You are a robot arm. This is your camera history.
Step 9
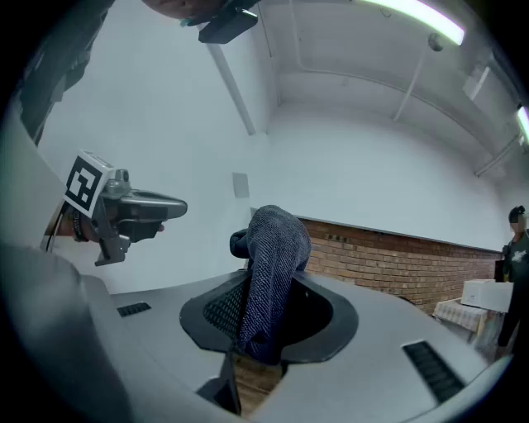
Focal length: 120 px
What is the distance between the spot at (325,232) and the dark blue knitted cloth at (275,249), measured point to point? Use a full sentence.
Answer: The real-world distance between the spot at (325,232) and the dark blue knitted cloth at (275,249) is approximately 1199 millimetres.
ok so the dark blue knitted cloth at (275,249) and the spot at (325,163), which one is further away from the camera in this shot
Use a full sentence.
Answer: Looking at the dark blue knitted cloth at (275,249) and the spot at (325,163), the one further back is the spot at (325,163).
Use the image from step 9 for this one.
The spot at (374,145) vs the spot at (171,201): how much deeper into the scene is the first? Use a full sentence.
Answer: The spot at (374,145) is more remote from the camera than the spot at (171,201) by 1046 millimetres.
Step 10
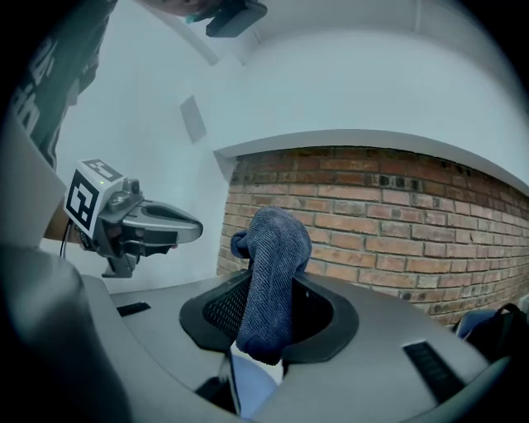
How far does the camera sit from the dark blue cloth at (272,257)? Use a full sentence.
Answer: The image puts the dark blue cloth at (272,257) at a depth of 90 millimetres.
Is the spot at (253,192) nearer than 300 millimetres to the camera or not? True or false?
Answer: false
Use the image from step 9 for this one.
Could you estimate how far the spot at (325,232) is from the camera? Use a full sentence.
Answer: The spot at (325,232) sits 1147 millimetres from the camera.
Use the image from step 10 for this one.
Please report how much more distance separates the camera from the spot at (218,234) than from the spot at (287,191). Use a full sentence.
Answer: Behind the spot at (287,191), at a greater camera distance, sits the spot at (218,234), by 109 millimetres.
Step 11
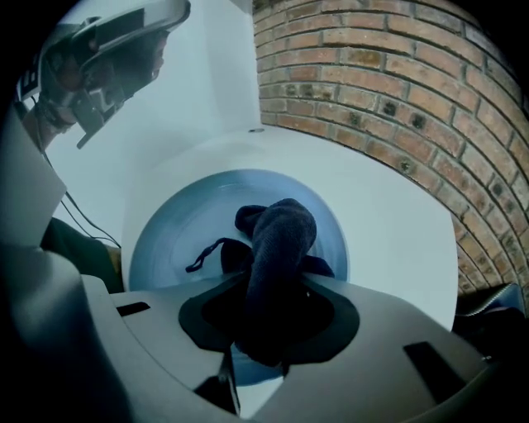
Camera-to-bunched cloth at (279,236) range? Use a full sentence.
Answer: The camera depth at the bunched cloth at (279,236) is 90 millimetres.
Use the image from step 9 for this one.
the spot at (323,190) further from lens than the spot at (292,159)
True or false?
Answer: false
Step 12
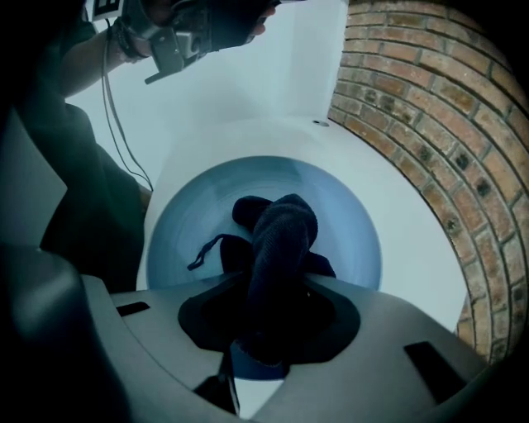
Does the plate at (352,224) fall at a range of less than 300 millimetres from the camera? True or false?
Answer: true
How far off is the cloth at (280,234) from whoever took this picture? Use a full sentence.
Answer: The camera depth at the cloth at (280,234) is 88 millimetres.
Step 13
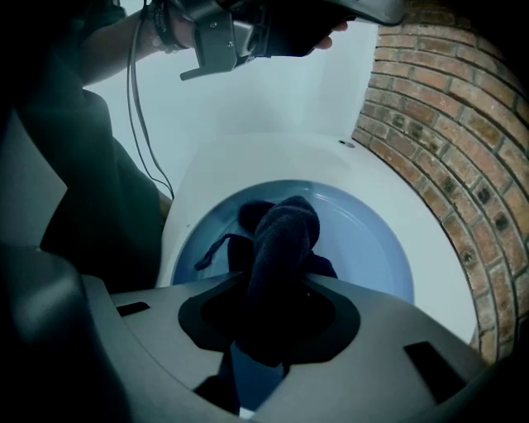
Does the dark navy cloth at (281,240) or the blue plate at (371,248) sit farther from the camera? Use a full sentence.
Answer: Checking the dark navy cloth at (281,240) against the blue plate at (371,248), the farther from the camera turns out to be the blue plate.
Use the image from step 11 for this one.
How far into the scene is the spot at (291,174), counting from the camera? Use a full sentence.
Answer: Seen from the camera, the spot at (291,174) lies at a depth of 251 millimetres.
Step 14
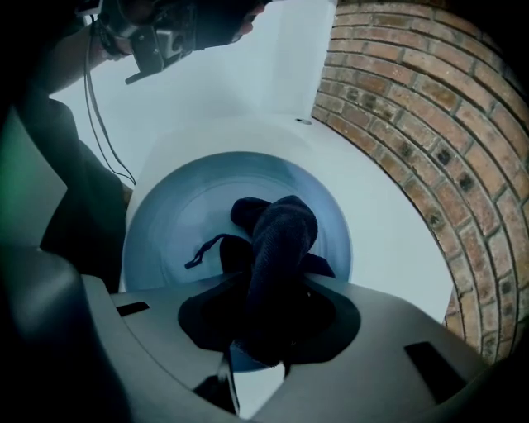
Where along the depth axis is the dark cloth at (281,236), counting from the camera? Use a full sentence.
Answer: The range from the camera to the dark cloth at (281,236) is 91 millimetres.
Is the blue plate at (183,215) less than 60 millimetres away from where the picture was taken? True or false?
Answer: false
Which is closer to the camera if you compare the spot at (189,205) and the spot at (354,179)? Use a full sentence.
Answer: Comparing how far the spot at (189,205) and the spot at (354,179) are from the camera, the nearer is the spot at (189,205).
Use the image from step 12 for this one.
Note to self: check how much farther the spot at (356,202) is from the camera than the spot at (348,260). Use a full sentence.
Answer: Seen from the camera, the spot at (356,202) lies further off than the spot at (348,260) by about 31 millimetres.
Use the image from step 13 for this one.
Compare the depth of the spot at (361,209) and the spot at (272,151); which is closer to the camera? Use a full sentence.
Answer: Measured from the camera, the closer of the spot at (361,209) and the spot at (272,151) is the spot at (361,209).
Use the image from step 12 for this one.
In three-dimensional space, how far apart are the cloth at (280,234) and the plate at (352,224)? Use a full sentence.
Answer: The 3D distance between the cloth at (280,234) and the plate at (352,224) comes to 121 millimetres.
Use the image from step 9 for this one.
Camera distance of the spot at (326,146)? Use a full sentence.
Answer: The distance between the lens and the spot at (326,146) is 1304 millimetres.
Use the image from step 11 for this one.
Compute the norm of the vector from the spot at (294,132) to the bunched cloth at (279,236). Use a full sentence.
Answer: The distance of the spot at (294,132) from the bunched cloth at (279,236) is about 485 millimetres.
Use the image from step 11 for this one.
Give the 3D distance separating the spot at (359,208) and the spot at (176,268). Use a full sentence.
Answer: Going straight from the spot at (359,208) to the spot at (176,268) covers 292 millimetres.
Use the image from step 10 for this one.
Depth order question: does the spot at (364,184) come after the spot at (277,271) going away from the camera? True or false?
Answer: true
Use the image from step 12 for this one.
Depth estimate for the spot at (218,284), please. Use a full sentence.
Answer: From where the picture was taken, the spot at (218,284) is about 70 millimetres away.
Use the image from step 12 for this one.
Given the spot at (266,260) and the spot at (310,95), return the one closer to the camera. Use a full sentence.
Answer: Of the spot at (266,260) and the spot at (310,95), the shallower in depth is the spot at (266,260).
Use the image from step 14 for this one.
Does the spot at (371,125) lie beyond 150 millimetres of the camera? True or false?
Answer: true
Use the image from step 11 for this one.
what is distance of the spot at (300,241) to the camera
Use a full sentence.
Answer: Relative to the camera, the spot at (300,241) sits at a depth of 94 millimetres.
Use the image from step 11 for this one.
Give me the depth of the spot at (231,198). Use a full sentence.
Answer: The camera depth at the spot at (231,198) is 205 millimetres.
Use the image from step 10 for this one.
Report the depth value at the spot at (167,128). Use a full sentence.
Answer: Looking through the camera, the spot at (167,128) is about 422 millimetres away.
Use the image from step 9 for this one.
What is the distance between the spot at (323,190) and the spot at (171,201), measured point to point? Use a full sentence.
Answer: Taking depth into account, the spot at (323,190) and the spot at (171,201) are 1188 millimetres apart.
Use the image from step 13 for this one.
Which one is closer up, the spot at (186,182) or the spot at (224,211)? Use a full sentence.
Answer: Between the spot at (186,182) and the spot at (224,211), the one that comes first in depth is the spot at (224,211).
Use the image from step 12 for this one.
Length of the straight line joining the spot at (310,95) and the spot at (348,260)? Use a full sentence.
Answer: The actual distance between the spot at (310,95) and the spot at (348,260) is close to 605 millimetres.
